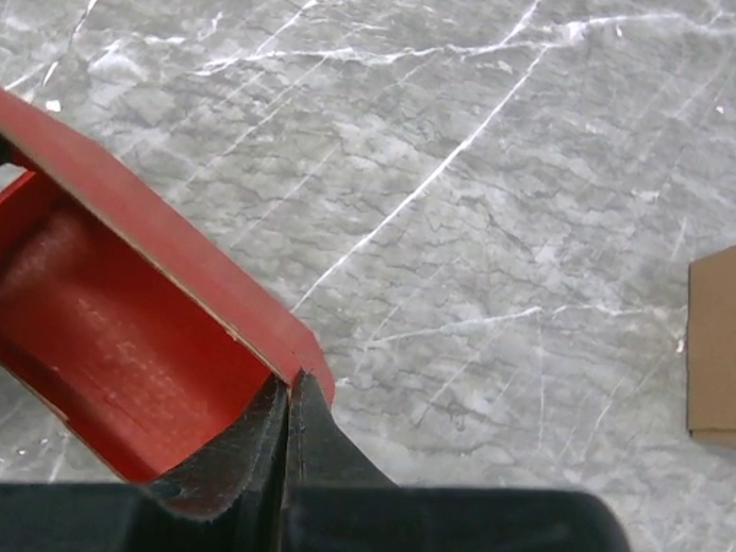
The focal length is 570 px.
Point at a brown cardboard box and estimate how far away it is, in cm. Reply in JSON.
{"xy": [726, 280], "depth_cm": 28.0}
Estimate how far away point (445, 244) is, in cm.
27.8
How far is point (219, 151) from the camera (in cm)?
26.3
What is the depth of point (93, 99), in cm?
25.5
